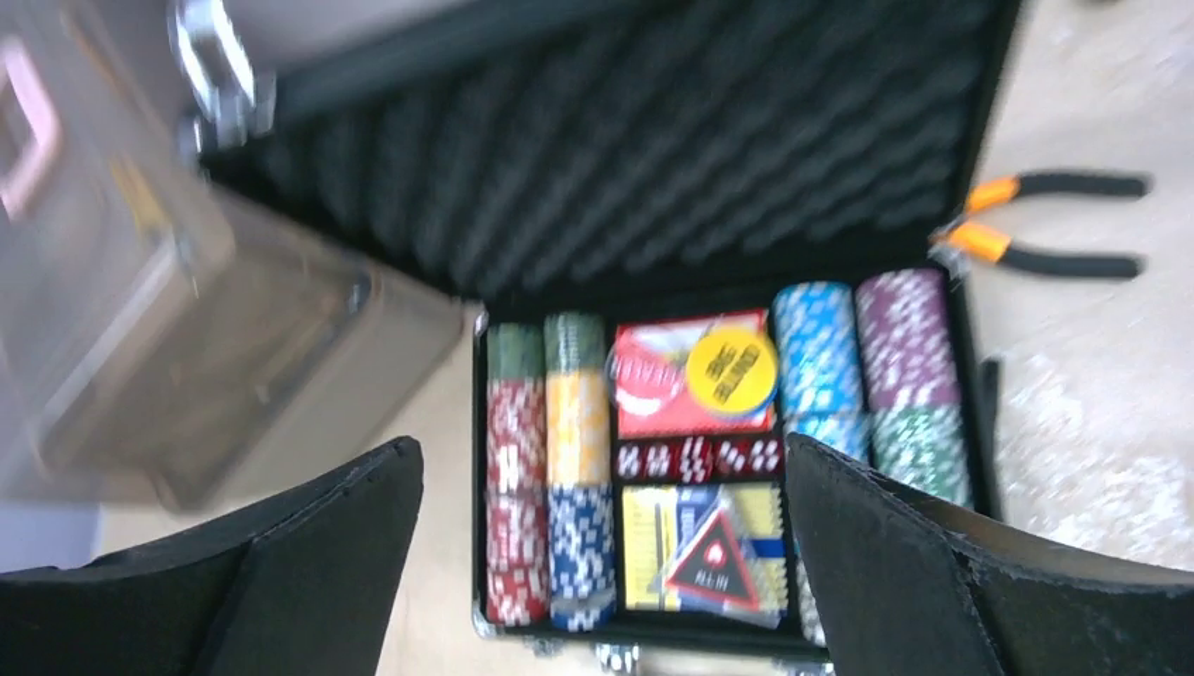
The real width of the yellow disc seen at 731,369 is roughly 5.0 cm.
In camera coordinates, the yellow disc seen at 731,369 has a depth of 33.9 cm.
